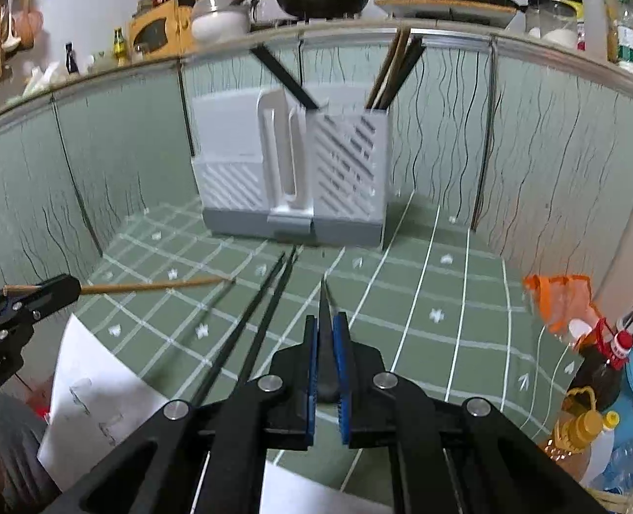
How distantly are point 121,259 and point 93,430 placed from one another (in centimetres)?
26.0

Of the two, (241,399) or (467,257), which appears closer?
(241,399)

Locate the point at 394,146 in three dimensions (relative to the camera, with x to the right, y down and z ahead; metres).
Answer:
(0.180, -0.257, 0.652)

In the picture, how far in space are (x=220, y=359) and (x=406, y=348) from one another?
0.156m

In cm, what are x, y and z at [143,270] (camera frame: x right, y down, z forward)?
(-22.2, 1.8, 34.2)

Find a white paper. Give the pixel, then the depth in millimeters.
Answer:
(100, 400), 192 millimeters

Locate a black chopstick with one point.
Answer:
[325,330]

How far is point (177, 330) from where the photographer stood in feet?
0.869

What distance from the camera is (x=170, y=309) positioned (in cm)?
28.7

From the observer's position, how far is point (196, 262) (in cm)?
35.0

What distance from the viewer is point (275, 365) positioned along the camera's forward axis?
0.093 m

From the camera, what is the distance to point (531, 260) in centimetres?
61.5

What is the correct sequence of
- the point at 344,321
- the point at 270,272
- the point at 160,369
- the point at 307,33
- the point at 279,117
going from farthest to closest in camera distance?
the point at 307,33
the point at 270,272
the point at 279,117
the point at 160,369
the point at 344,321

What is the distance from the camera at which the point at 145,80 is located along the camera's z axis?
67.9cm

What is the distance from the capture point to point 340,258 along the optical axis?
1.123 ft

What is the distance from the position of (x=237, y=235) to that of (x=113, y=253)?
0.203 metres

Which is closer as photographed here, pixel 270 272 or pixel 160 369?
pixel 160 369

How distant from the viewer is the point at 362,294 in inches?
11.55

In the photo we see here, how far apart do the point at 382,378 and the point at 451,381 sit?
6.42 inches
